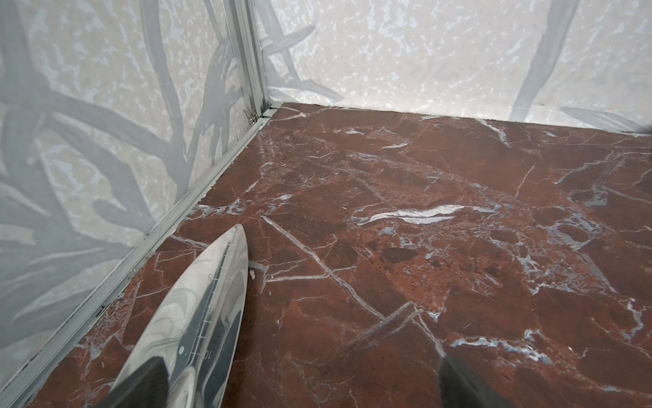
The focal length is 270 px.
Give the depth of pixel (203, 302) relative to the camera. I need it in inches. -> approx. 7.2 in
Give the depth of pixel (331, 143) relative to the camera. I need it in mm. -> approx. 353 mm
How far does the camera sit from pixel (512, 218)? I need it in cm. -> approx. 25.5 cm
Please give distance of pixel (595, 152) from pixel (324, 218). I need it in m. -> approx. 0.299 m
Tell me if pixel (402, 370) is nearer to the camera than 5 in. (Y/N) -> N
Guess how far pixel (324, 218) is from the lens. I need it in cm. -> approx. 26.1 cm
